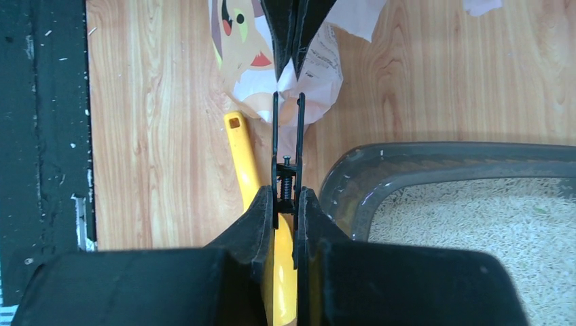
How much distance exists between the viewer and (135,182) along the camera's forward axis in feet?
1.16

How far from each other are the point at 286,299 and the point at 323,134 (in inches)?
7.20

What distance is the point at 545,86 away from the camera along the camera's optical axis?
0.33 m

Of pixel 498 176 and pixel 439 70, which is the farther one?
pixel 439 70

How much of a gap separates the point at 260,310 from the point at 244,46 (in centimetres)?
19.4

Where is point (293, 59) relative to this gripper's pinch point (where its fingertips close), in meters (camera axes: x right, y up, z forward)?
(0.011, 0.074, 0.012)

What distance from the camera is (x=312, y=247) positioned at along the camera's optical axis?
7.6 cm

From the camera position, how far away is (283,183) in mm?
144

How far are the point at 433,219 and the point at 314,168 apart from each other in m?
0.15

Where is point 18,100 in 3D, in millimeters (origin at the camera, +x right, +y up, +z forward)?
(-325, 74, 351)

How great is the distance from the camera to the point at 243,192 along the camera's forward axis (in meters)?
0.31

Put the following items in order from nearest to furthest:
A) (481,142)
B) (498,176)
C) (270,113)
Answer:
1. (270,113)
2. (498,176)
3. (481,142)

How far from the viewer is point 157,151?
0.35 m

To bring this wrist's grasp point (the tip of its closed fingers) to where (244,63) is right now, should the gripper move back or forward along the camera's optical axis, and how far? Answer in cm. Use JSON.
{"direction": "forward", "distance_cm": 7.3}

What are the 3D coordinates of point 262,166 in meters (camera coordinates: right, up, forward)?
(-0.027, -0.006, 0.346)

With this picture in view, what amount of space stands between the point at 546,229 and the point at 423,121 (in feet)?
0.59

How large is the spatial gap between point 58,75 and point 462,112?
0.48 metres

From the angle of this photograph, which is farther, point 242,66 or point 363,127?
point 363,127

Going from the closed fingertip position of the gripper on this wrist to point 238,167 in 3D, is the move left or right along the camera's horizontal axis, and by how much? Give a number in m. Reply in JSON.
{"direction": "left", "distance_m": 0.044}

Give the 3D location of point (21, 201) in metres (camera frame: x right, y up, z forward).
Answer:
(-0.321, -0.049, 0.352)

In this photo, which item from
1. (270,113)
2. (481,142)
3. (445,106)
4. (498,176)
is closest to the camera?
(270,113)

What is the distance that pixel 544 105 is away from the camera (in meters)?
0.33

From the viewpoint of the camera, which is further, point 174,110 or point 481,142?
point 174,110

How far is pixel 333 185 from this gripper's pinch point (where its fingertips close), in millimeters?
133

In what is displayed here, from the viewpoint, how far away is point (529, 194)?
0.33 meters

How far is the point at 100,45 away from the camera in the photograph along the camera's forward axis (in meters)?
0.35

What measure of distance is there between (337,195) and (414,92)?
0.17 meters
